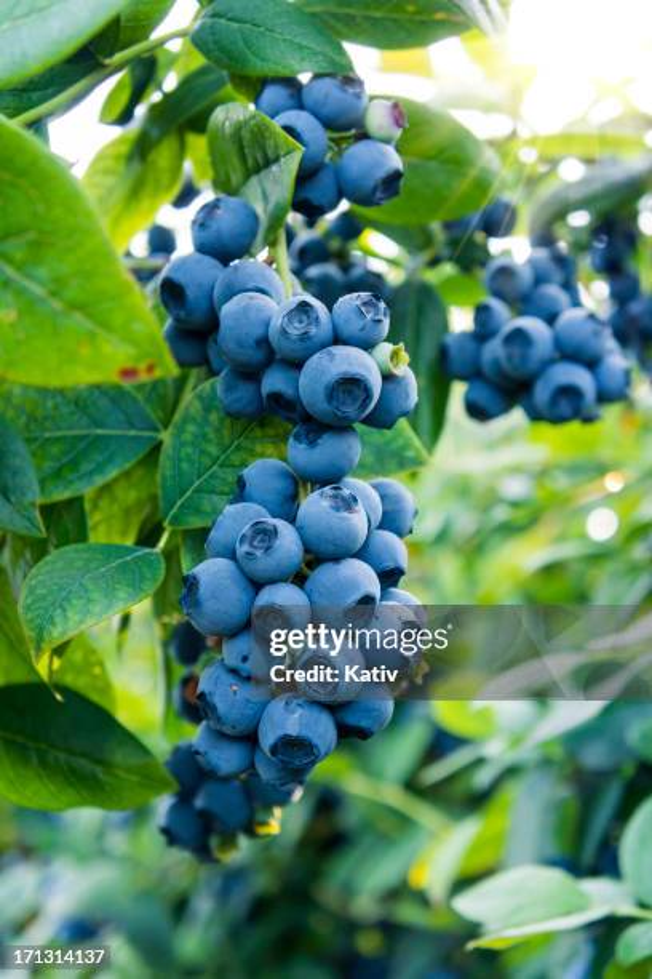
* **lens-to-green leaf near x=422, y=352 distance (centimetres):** 53.3
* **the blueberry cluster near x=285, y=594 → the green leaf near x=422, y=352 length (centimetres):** 19.7
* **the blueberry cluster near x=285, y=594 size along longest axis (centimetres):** 8.4
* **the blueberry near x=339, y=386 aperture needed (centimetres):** 1.5
